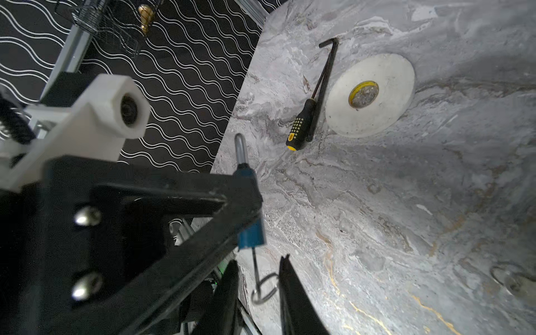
[request] If this photo were cropped to just its left half, would most of the white disc survive the crop?
[reply] No
[request] Is the white disc inside a full-height crop that spans from the image's left edge to the gripper?
[reply] No
